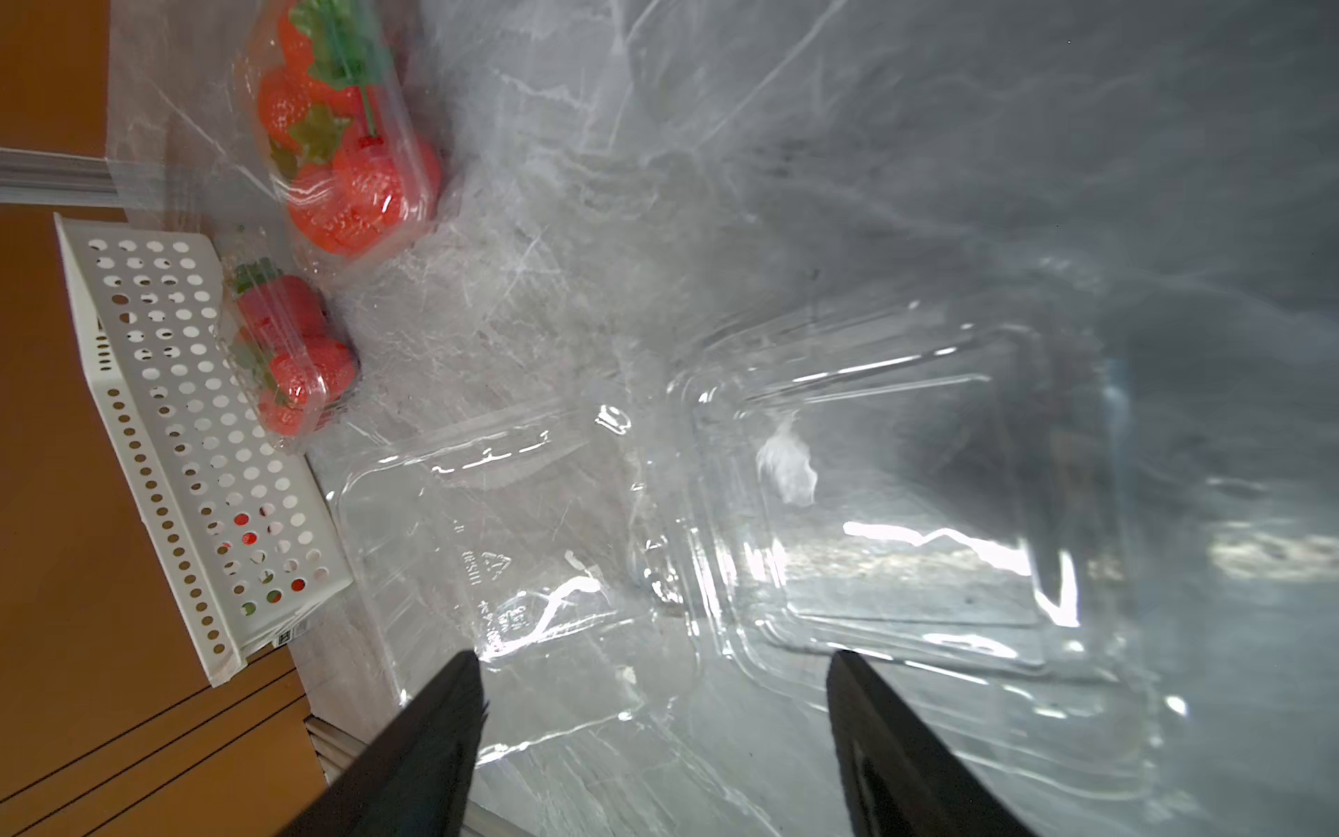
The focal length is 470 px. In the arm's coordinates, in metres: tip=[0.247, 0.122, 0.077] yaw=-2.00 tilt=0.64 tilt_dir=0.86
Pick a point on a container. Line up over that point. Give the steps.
Container: at (356, 169)
Where the gripper would land: (783, 530)
Offset right in the image: about -0.159 m
Offset up in the image: about 0.103 m
Image right, in the arm's axes = (cos(yaw), sin(yaw)) = (cos(-2.00), sin(-2.00)) = (-0.416, -0.909)
Image up, in the arm's axes = (-sin(yaw), cos(yaw)) = (0.909, -0.416)
Move = offset right * image right + offset up * image up = -0.159 * (-0.416, -0.909) + 0.103 * (0.909, -0.416) = (0.160, 0.102) m
Target = tip + move = (0.247, 0.122) + (0.160, 0.102) = (0.407, 0.224) m
Distance to move = sqrt(0.160^2 + 0.102^2) = 0.190 m
Lined up before moving (within 0.02 m)? 0.190 >= 0.02, so no
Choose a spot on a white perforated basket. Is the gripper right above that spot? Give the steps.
White perforated basket: at (234, 515)
Where the gripper would land: (783, 530)
Offset right in the image: about -0.388 m
Offset up in the image: about -0.098 m (measured parallel to the ground, though from here the point appears above the landing spot)
Image right, in the arm's axes = (cos(yaw), sin(yaw)) = (cos(-2.00), sin(-2.00)) = (-0.416, -0.909)
Image up, in the arm's axes = (-sin(yaw), cos(yaw)) = (0.909, -0.416)
Move = offset right * image right + offset up * image up = -0.388 * (-0.416, -0.909) + (-0.098) * (0.909, -0.416) = (0.072, 0.393) m
Target = tip + move = (0.247, 0.122) + (0.072, 0.393) = (0.319, 0.515) m
Distance to move = sqrt(0.072^2 + 0.393^2) = 0.400 m
Lined up (within 0.02 m)? 0.400 >= 0.02, so no
